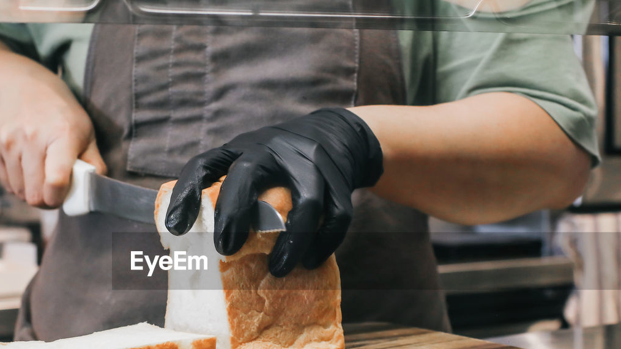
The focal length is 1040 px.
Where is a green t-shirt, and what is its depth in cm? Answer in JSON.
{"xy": [420, 68], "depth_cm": 74.1}
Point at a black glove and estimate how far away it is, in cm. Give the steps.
Pixel: (289, 164)
Edges: (165, 220), (381, 155)
Size in the image = √((381 - 165)² + (220 - 155)²) = 226 px
Actual size ≈ 12.8 cm
Distance from the camera = focal length × actual size / size in the image = 1040 × 12.8 / 226 = 58.9 cm
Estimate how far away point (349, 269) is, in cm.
71.6
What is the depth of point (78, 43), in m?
0.741
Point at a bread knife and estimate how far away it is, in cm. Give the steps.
Pixel: (136, 200)
Edges: (69, 189), (283, 222)
Size in the image = √((283 - 69)² + (222 - 189)²) = 217 px
Actual size ≈ 13.6 cm
Distance from the camera = focal length × actual size / size in the image = 1040 × 13.6 / 217 = 65.2 cm
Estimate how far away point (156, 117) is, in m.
0.709
